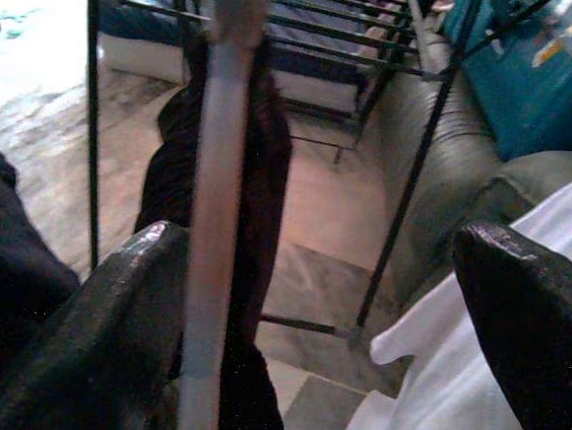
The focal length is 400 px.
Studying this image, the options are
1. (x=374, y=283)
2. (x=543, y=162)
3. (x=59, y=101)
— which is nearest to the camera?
(x=543, y=162)

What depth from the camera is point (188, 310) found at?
3.33 inches

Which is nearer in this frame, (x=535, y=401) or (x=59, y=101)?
(x=535, y=401)

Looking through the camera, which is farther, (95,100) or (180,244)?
(95,100)

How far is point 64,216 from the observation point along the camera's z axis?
922mm

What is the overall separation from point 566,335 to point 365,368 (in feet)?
2.718

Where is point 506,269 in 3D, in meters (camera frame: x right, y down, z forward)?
(0.043, 0.011, 0.076)

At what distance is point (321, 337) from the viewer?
2.785ft

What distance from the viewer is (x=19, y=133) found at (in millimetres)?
1065

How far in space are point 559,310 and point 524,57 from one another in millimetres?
692

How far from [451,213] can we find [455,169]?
78mm

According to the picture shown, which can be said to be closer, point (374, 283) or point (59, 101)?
point (374, 283)

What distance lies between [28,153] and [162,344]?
1147 millimetres

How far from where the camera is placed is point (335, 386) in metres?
0.797

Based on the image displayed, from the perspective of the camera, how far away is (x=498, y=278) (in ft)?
0.259

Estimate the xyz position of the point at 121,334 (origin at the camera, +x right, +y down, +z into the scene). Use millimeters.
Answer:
(-26, 19, 64)

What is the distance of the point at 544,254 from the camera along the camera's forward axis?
2.93 inches

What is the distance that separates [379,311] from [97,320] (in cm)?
90.6

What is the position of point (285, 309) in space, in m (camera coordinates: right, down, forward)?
(-0.001, 0.205, 0.878)

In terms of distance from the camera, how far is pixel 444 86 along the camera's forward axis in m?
0.586

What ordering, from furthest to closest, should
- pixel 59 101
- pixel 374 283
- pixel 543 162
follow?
pixel 59 101 → pixel 374 283 → pixel 543 162

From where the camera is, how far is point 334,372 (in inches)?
32.11

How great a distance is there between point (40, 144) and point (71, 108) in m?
0.162
